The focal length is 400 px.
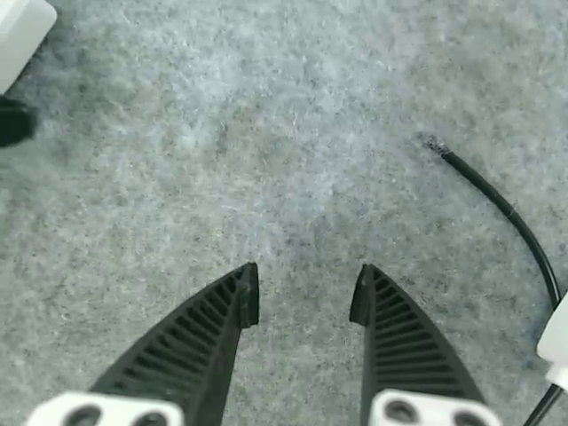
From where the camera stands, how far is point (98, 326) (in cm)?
15.5

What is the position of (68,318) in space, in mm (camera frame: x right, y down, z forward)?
(-80, 42, 154)

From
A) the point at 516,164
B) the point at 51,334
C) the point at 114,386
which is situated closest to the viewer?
the point at 114,386

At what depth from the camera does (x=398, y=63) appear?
0.175 meters

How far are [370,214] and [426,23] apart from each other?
88mm

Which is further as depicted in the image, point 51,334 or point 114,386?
point 51,334

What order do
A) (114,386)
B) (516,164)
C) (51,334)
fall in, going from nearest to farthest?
(114,386) < (51,334) < (516,164)

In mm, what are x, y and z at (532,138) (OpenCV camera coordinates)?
(114, -32, 181)

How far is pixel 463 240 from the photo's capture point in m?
0.175

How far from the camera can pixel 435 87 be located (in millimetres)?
177

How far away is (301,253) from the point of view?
167mm

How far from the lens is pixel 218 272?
162 millimetres

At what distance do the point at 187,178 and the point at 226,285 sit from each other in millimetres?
59

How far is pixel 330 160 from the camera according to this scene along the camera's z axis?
0.557 ft

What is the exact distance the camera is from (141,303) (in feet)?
0.517

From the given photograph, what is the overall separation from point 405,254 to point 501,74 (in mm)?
93

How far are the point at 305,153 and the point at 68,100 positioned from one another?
9.6cm

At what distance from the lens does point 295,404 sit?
0.535ft

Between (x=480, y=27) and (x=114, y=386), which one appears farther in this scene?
(x=480, y=27)

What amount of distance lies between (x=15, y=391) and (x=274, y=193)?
12.3 centimetres

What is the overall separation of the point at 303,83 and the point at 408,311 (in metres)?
0.104

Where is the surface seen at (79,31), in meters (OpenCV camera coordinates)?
(-0.079, -0.070, 0.160)

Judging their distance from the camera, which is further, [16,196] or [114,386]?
[16,196]
